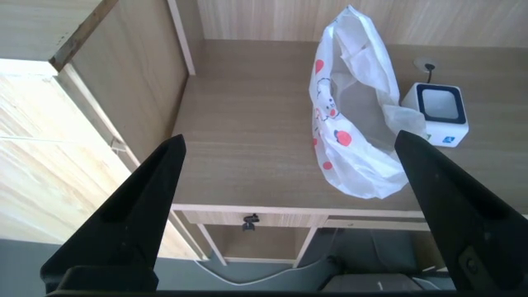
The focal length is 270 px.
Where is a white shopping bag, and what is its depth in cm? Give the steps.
Pixel: (352, 139)
Endpoints: (319, 45), (398, 190)
Size in pixels = √((398 - 319)² + (190 - 45)²) = 165 px
Actual size ≈ 27.1 cm
Depth = focal length · actual size / size in pixels = 270 · 27.1 / 165 = 44.3 cm
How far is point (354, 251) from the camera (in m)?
1.114
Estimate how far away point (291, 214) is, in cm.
52.9
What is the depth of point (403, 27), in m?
0.684
